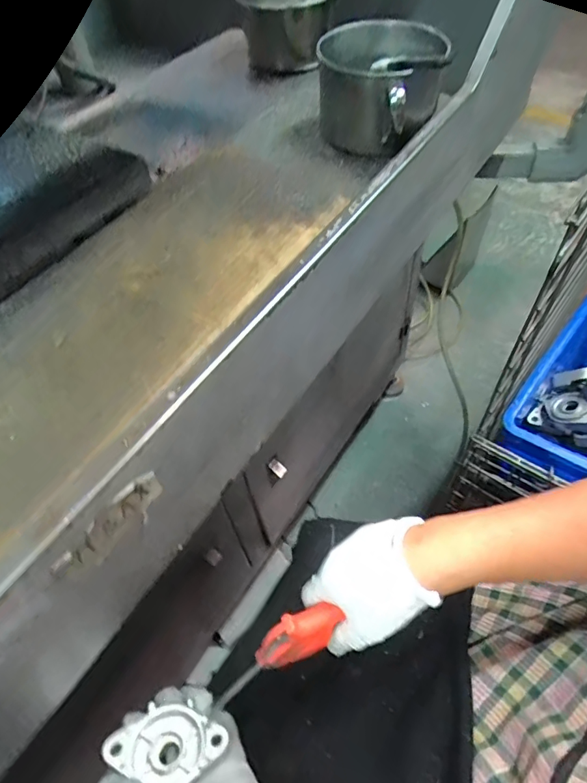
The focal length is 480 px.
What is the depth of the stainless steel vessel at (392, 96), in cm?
50.3
